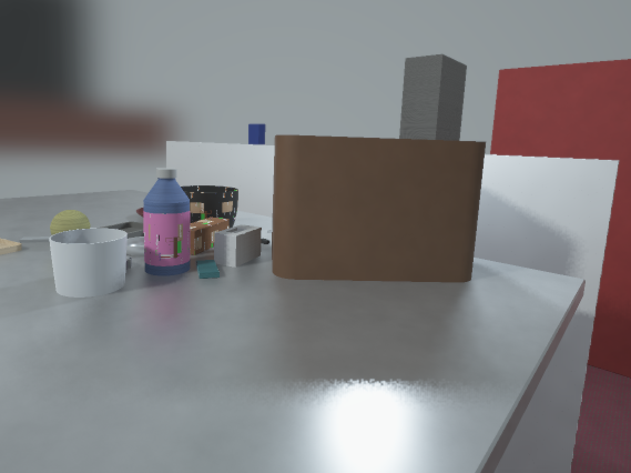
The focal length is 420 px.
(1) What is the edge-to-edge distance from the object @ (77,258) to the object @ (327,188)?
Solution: approx. 211 mm
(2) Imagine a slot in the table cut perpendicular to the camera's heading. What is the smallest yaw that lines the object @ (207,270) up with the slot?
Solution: approx. 70°
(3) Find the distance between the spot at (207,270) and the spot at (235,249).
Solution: approx. 65 mm
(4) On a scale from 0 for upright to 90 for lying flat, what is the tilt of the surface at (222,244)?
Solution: approx. 0°
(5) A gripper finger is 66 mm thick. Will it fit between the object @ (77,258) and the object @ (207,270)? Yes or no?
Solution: yes
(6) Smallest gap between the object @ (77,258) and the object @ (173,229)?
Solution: approx. 35 mm
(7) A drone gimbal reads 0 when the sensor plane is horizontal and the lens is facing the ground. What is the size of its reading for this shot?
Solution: approx. 77°
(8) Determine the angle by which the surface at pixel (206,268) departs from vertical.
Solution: approx. 88°
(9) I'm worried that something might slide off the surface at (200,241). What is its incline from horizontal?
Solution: approx. 90°
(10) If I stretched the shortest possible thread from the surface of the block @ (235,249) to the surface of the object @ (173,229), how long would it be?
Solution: approx. 42 mm
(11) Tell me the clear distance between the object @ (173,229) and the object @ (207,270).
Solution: approx. 10 mm
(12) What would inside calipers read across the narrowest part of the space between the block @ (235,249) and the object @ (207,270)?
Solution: approx. 9 mm
